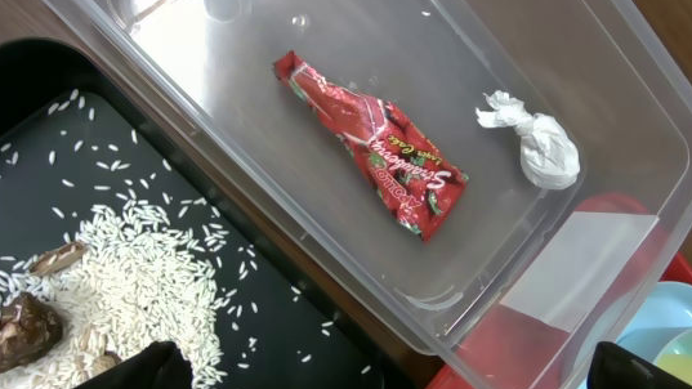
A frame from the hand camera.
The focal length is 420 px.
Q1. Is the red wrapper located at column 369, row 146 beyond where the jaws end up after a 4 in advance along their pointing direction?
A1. yep

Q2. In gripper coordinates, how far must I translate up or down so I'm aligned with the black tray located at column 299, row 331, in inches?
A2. The gripper should go 3.8 in down.

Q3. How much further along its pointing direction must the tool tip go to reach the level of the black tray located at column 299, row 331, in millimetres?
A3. Estimated 121 mm.

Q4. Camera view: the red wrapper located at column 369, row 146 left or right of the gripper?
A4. From what I can see, left.

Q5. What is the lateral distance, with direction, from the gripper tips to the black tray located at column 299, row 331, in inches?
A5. That's 2.1 in left.

